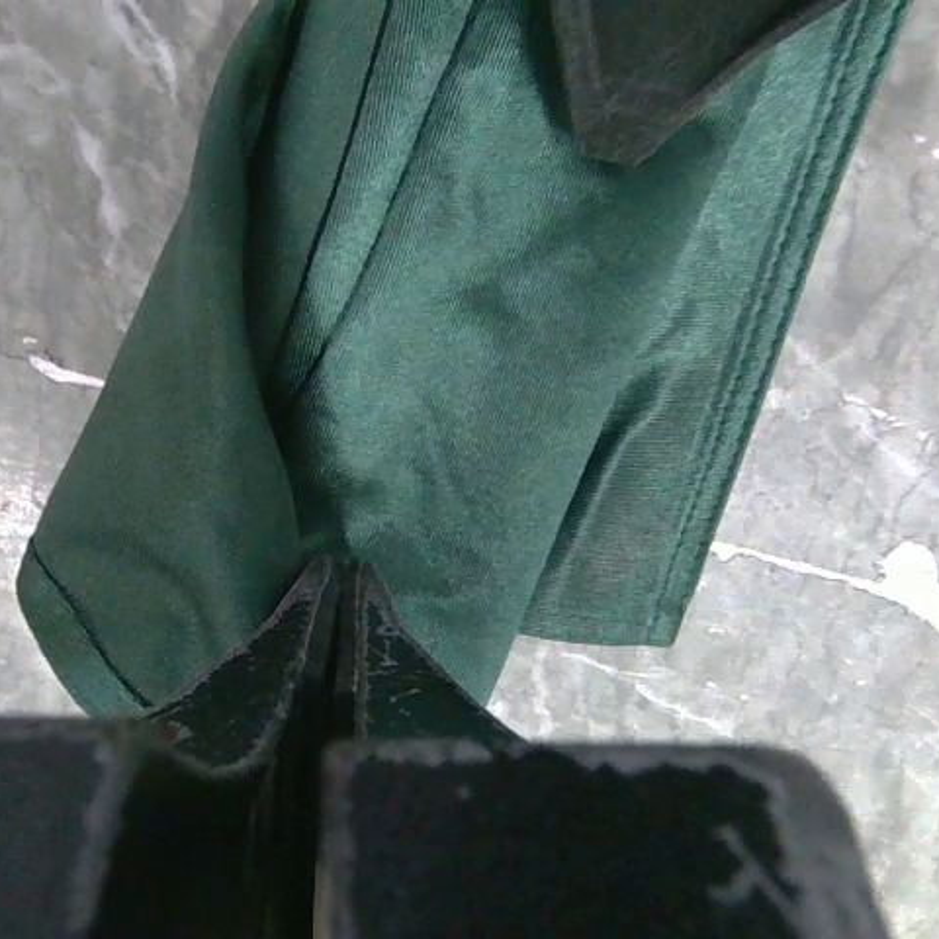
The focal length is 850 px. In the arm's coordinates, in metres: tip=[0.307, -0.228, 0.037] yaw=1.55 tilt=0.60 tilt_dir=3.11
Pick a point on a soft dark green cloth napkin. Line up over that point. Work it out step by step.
Soft dark green cloth napkin: at (443, 362)
Spot straight below the gripper: (349, 546)
Gap right in the picture ≈ 0.017 m
Gap up in the picture ≈ 0.035 m
Picture right, in the arm's axes = (cos(yaw), sin(yaw)) = (cos(1.55), sin(1.55)) = (0.021, 1.000)
Picture up, in the arm's axes = (-sin(yaw), cos(yaw)) = (-1.000, 0.021)
Move = gap right * picture right + gap up * picture up = 0.017 * (0.021, 1.000) + 0.035 * (-1.000, 0.021) = (-0.035, 0.018) m
Goal = tip + move = (0.307, -0.228) + (-0.035, 0.018) = (0.272, -0.210) m
Distance to move = sqrt((-0.035)^2 + 0.018^2) = 0.039 m
Lined up to begin with (within 0.02 m)? 0.039 >= 0.02, so no
